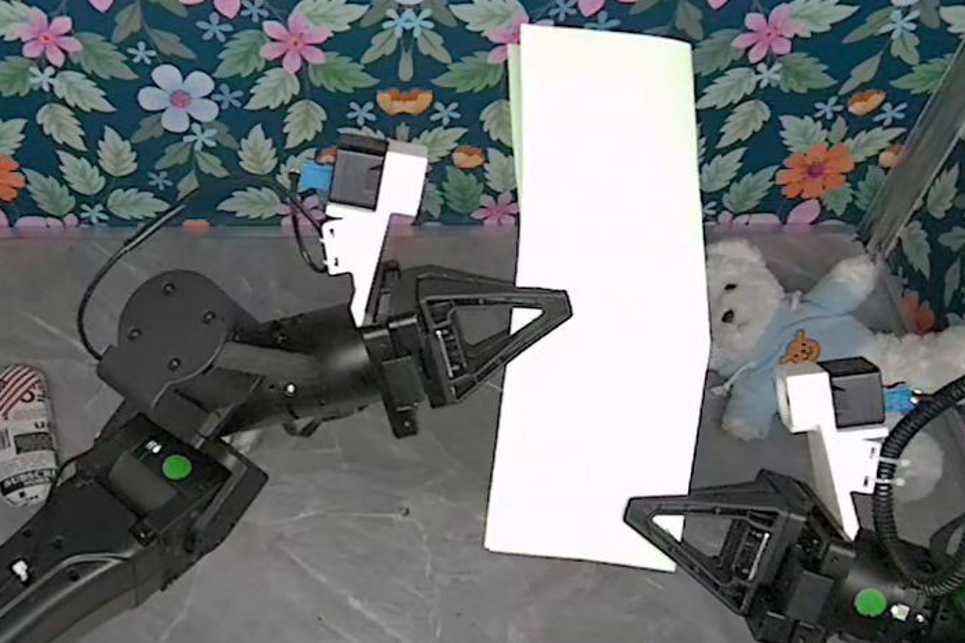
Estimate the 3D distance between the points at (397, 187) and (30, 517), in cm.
24.7
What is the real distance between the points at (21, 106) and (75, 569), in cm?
75.8
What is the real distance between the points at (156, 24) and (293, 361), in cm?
67.9
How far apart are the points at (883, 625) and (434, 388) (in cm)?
26.1
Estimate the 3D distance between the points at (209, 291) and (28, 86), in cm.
73.6
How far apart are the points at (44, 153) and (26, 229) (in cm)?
14.0
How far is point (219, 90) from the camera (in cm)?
111.1
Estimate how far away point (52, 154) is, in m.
1.175
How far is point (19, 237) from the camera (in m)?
1.265
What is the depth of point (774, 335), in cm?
102.5
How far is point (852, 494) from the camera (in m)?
0.530
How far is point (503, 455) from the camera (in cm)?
55.1
